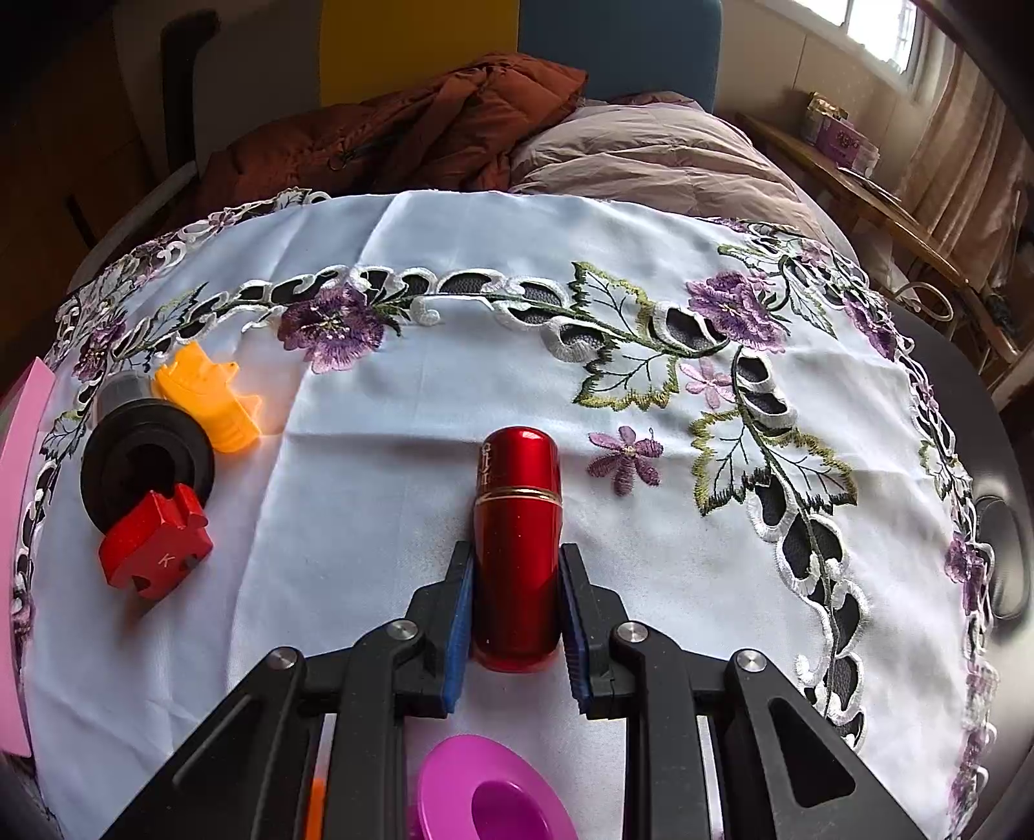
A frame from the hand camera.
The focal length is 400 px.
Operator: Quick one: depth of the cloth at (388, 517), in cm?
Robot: 12.6
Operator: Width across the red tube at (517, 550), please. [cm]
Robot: 2.3
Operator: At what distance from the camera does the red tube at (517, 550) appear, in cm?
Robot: 10.3
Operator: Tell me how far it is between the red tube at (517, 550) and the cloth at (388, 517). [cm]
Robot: 4.9
